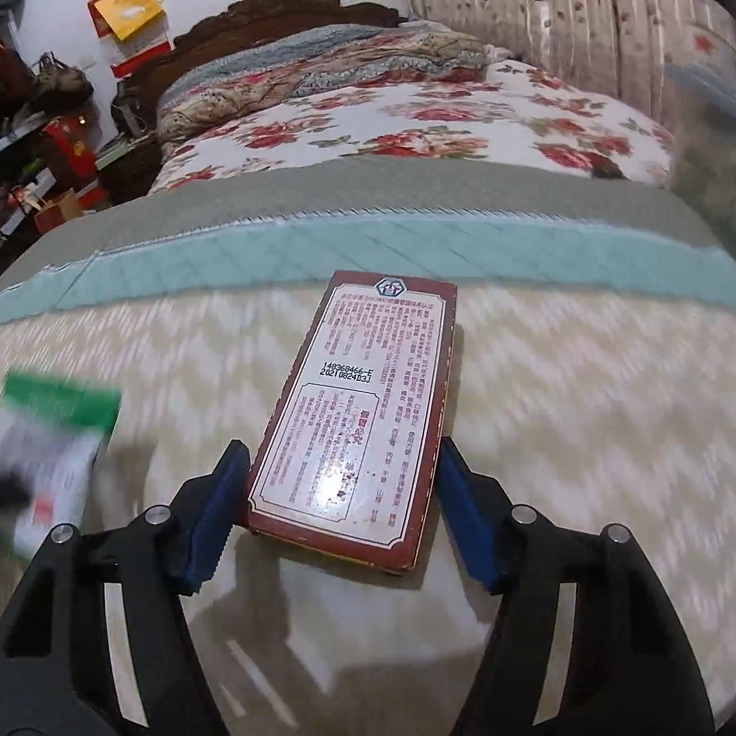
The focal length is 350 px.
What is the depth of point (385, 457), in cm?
10.4
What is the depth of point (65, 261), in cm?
31.8
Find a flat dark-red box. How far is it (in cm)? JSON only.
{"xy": [356, 408], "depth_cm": 11.6}
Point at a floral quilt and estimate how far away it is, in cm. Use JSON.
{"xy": [396, 129], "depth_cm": 57.8}
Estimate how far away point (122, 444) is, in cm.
15.0
